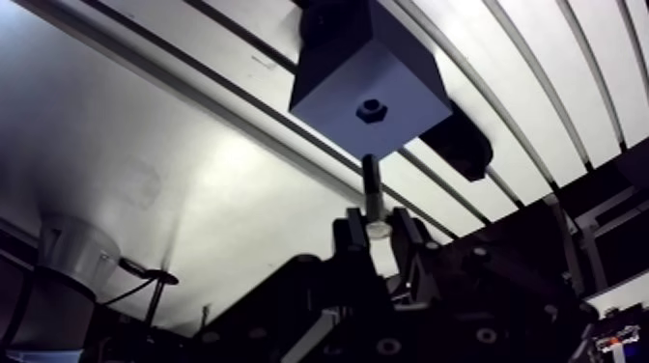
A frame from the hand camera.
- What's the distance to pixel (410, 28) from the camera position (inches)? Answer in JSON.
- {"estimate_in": 9.7}
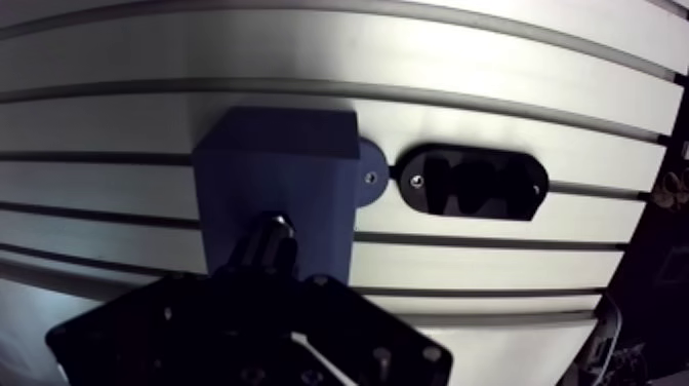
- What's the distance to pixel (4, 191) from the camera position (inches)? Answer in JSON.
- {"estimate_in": 10.0}
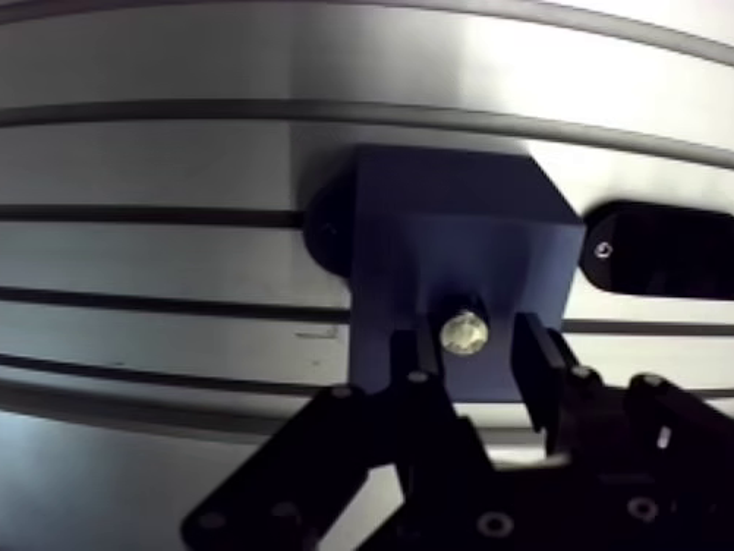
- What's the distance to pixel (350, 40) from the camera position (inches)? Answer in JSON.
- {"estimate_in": 8.2}
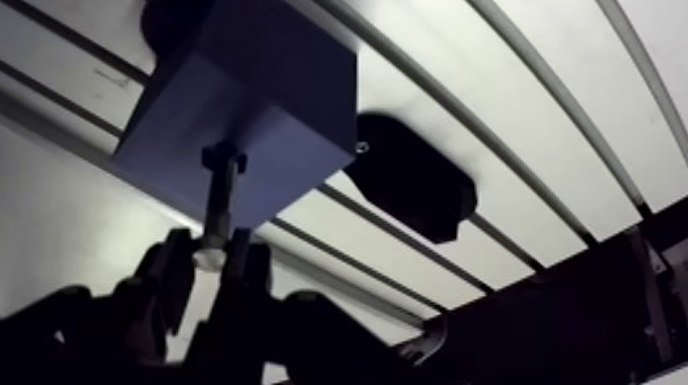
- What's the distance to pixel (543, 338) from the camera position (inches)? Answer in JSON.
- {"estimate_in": 98.2}
